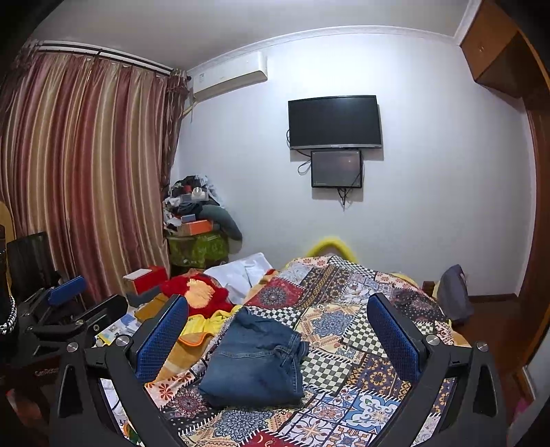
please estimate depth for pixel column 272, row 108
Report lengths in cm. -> 168.2 cm
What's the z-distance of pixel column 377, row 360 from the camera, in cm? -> 41.5 cm
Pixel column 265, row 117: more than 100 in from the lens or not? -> Nope
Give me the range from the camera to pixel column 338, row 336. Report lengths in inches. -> 20.4 in
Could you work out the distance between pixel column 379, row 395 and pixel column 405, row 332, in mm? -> 421 mm
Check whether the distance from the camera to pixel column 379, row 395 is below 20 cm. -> Nope
